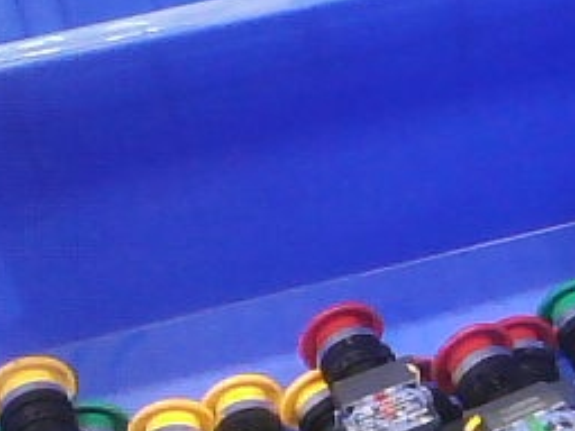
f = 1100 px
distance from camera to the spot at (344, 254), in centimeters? Approximately 56.4 cm.
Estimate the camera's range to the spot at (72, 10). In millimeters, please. Maybe 804 mm.
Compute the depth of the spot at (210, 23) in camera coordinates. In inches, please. It's 19.0 in away.
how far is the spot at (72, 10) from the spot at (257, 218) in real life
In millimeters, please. Close to 330 mm.
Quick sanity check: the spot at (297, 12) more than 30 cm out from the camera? yes
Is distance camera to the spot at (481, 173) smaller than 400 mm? no
